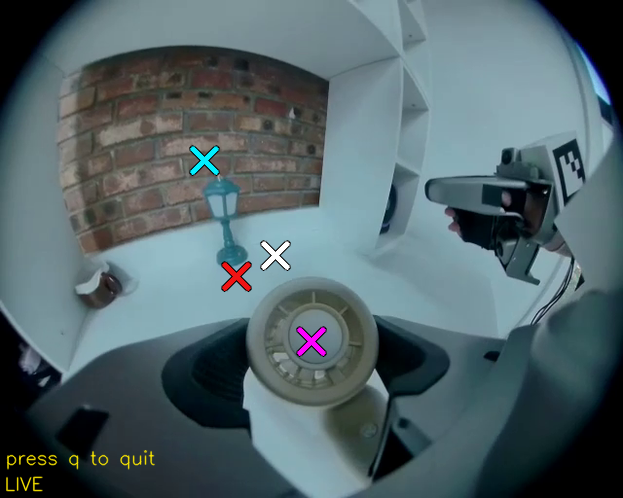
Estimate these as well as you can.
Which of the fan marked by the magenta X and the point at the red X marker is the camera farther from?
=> The point at the red X marker
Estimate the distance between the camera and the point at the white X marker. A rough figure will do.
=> 15 inches
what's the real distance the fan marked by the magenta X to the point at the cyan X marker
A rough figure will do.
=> 18 inches
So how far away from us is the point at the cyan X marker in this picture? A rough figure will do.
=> 12 inches
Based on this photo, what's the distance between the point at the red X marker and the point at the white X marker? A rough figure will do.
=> 5 inches
